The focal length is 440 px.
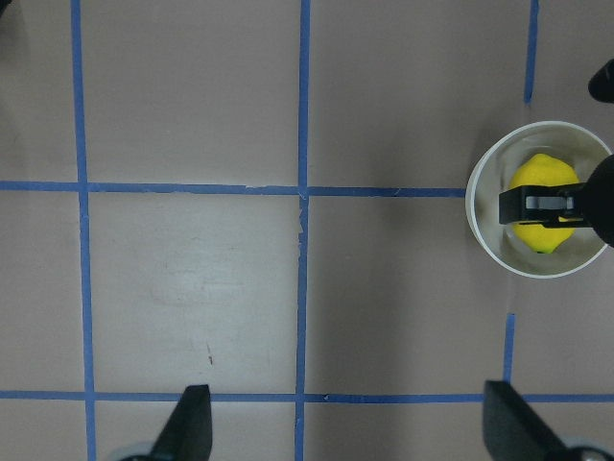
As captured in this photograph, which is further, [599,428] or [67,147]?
[599,428]

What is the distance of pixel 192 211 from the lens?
488 millimetres

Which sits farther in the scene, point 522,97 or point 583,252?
point 522,97

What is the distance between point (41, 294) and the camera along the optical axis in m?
0.495

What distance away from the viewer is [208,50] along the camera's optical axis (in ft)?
1.540

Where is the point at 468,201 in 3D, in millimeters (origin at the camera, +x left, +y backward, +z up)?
(-154, -433, 28)

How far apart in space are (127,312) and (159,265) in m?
0.066

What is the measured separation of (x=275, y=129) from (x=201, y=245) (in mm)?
151

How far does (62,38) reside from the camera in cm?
46.5

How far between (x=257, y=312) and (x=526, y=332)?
0.310 metres

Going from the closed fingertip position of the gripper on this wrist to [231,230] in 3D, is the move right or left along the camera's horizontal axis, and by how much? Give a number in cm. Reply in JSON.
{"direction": "left", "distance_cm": 10.0}

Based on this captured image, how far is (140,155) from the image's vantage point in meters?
0.480

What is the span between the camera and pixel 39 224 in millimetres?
486

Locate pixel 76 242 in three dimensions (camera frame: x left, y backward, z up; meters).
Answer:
(0.259, -0.489, -0.014)

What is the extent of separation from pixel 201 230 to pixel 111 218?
99mm

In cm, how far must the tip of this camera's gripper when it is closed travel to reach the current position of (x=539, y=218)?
26.0

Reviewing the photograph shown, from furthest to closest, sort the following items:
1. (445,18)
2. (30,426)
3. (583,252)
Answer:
1. (30,426)
2. (445,18)
3. (583,252)

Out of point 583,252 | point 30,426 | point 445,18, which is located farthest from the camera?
point 30,426

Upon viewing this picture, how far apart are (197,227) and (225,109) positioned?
0.430ft

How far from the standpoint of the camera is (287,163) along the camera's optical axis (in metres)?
0.484

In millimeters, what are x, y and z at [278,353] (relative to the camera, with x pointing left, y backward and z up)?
(37, -508, -142)

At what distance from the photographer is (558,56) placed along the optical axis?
47.8 centimetres

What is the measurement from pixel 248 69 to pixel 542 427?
0.440m

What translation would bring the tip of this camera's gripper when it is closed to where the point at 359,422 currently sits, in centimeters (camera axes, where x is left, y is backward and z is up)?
(-4.4, -35.9, -16.7)

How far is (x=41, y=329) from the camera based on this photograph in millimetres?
499

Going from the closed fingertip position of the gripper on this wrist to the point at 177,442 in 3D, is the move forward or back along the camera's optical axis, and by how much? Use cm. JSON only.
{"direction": "back", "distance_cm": 4.8}

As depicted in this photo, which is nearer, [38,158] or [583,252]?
[583,252]
